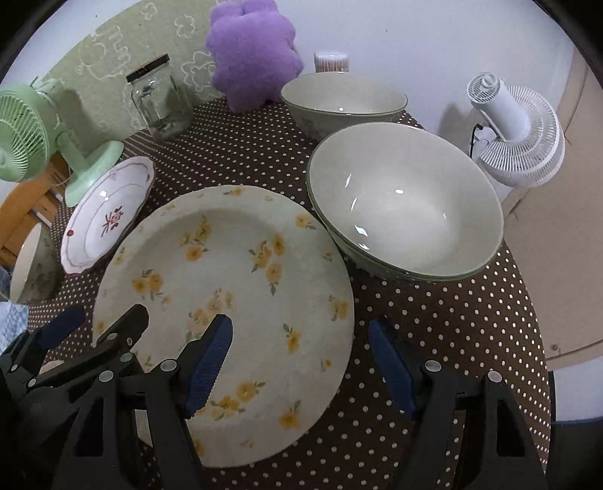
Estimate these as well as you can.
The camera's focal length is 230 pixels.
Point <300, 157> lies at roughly 0.236m from the camera.
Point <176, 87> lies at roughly 0.236m from the camera.
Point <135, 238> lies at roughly 0.166m from the camera.
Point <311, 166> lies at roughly 0.124m from the camera.
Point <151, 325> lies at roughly 0.153m from the camera.
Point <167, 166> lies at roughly 0.260m from the camera.
